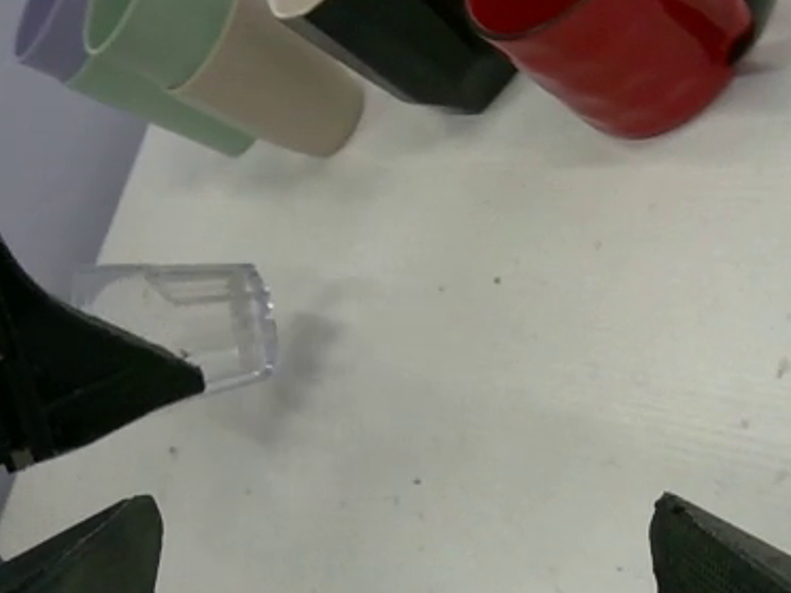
If a spotlight crossed the photo starting at the left edge, would it light the red mug at (626, 1) after or before lighting the centre?
Options: after | before
after
Flicking between left and right images of a stereo camera here, which would appear to jump more: the red mug at (626, 1) or the beige cup at (266, 81)?
Options: the beige cup | the red mug
the red mug
Would the red mug at (626, 1) need a longer hook than the beige cup at (266, 81) to pull it in to the camera?
Options: yes | no
no
If you stood behind the camera looking the way it points, which hand would be on the side of the beige cup at (266, 81): left or right?
Options: left | right
left
Suppose each object is pasted where the other one was. Is the red mug at (626, 1) now to the right or left of the beige cup at (266, 81)?
Options: left | right
left
